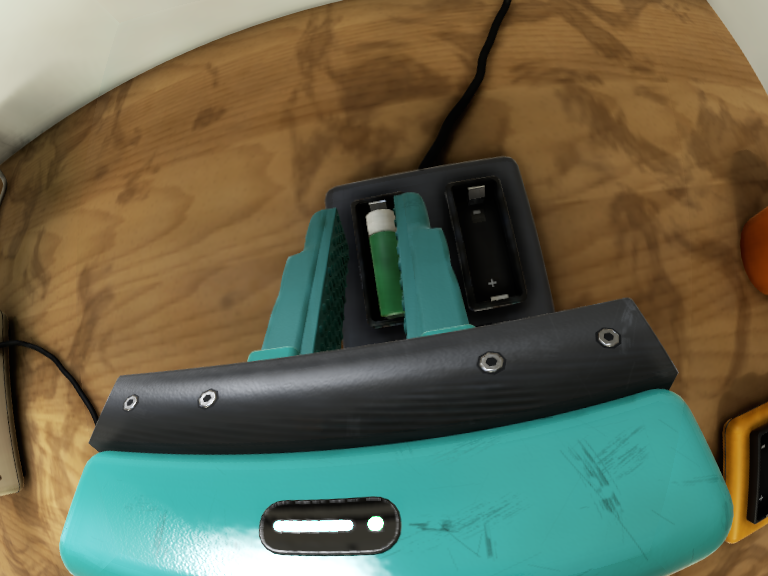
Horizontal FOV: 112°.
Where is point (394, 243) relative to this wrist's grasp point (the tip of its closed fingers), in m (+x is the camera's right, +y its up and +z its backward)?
(0.010, -0.005, -0.028)

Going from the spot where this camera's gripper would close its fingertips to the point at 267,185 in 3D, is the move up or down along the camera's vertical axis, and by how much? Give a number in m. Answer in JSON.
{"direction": "up", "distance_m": 0.042}

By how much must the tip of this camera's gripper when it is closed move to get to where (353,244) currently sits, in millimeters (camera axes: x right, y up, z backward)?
(-10, -3, -48)

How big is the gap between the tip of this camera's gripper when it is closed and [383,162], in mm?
100

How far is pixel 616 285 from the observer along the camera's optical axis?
0.667 ft

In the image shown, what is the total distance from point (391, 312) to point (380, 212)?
1.85 inches

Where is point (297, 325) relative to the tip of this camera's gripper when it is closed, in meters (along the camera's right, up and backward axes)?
(-0.016, -0.034, 0.055)

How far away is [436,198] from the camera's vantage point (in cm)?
19.7

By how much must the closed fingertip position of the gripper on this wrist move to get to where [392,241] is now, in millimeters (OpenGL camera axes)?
(9, -4, -28)

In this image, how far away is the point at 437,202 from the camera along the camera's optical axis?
19.7cm

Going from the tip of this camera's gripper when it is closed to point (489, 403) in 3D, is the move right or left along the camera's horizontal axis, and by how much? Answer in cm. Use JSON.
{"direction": "right", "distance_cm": 2.1}

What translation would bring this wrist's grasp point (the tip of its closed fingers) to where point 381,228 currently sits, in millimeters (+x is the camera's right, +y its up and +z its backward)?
(4, 2, -28)

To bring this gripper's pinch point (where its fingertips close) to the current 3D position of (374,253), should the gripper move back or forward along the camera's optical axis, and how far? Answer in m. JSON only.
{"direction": "forward", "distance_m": 0.029}

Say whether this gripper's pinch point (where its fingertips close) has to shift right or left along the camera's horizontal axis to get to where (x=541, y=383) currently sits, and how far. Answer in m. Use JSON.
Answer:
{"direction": "right", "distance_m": 0.029}

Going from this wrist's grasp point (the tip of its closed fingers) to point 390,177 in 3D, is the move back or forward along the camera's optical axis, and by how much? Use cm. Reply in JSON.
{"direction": "forward", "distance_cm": 5.3}

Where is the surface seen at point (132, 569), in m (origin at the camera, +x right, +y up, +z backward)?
(-0.038, -0.042, -0.039)

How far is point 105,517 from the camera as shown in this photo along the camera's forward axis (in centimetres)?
4.6

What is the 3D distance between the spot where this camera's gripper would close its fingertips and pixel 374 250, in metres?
0.030

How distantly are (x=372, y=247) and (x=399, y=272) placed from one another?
18mm
